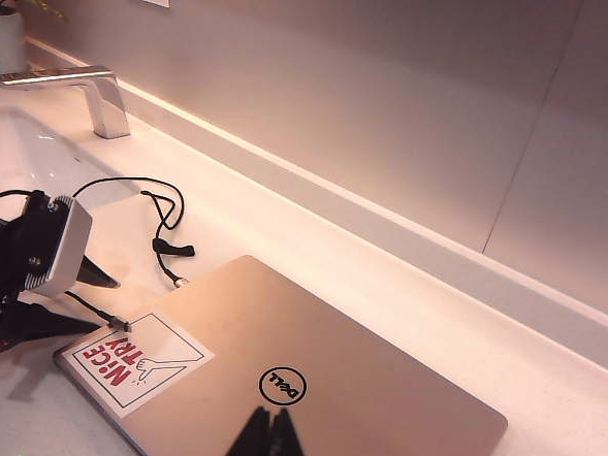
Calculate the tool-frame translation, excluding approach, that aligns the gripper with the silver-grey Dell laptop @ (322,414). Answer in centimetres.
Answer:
right by 0.9 / down by 23.3
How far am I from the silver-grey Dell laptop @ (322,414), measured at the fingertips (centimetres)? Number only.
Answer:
30.2
